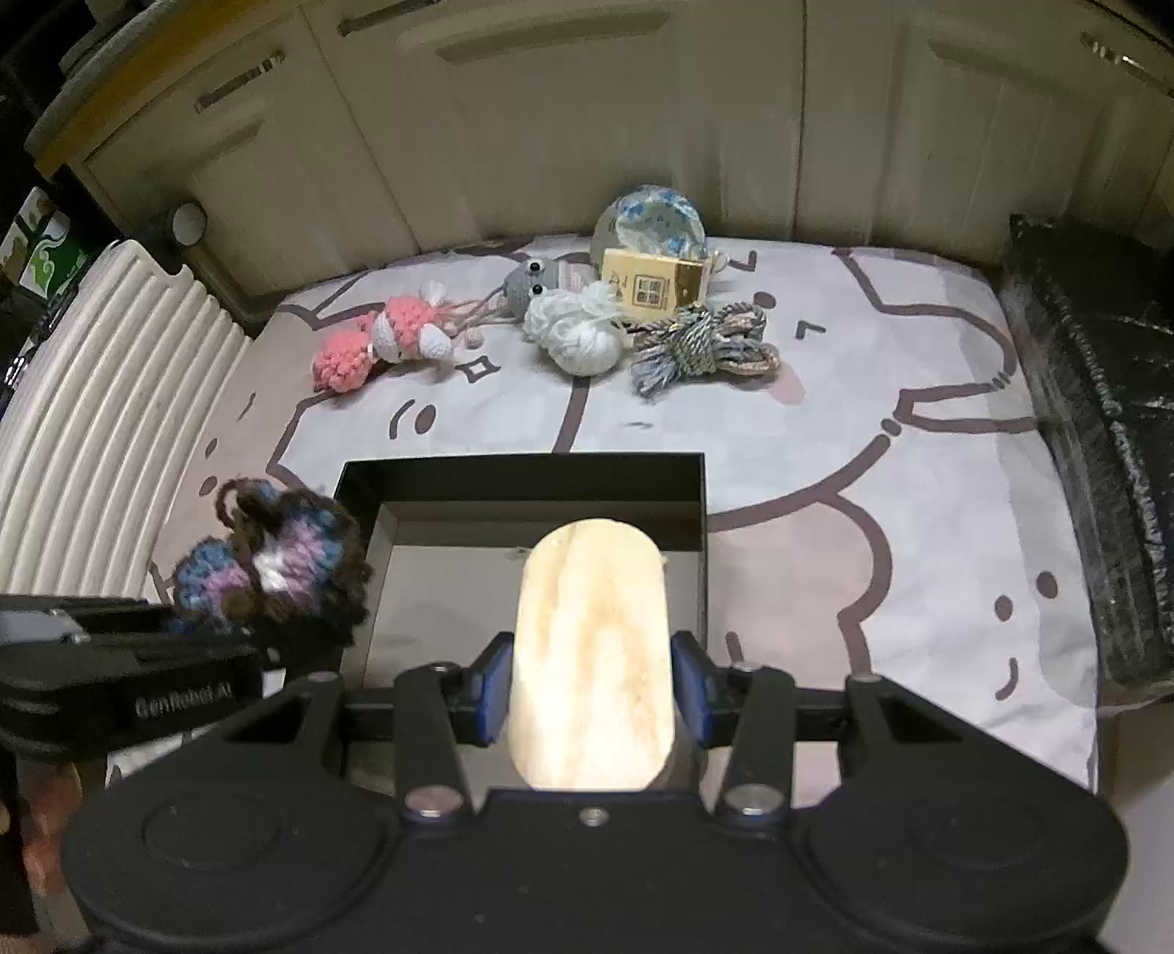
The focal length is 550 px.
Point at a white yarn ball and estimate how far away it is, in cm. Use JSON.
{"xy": [577, 329], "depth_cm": 34.3}
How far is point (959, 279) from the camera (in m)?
0.360
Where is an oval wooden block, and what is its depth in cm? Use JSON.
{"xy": [593, 667], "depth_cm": 12.2}
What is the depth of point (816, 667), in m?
0.257
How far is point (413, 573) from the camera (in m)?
0.314
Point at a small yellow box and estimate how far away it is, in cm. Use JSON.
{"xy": [654, 286], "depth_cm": 35.5}
